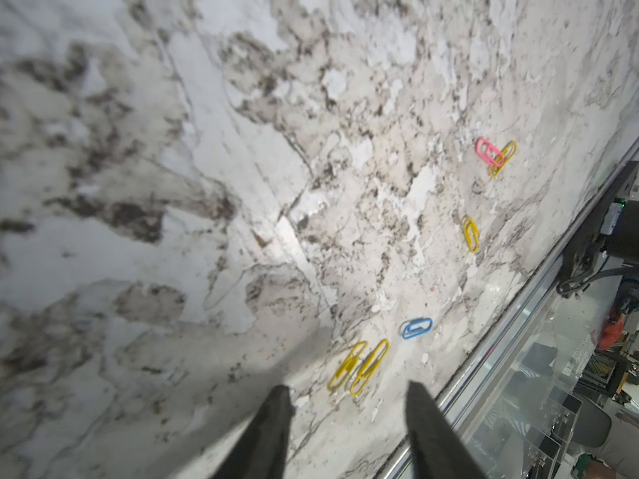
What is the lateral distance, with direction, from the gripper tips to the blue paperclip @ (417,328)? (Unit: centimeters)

right 4.1 cm

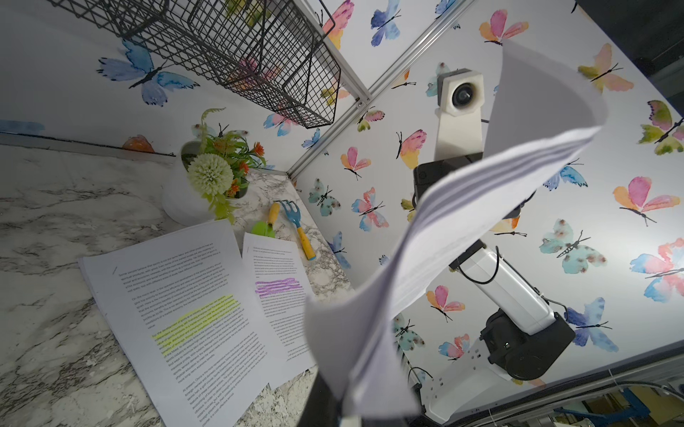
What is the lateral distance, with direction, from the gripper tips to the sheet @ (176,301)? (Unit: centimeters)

left 27.1 cm

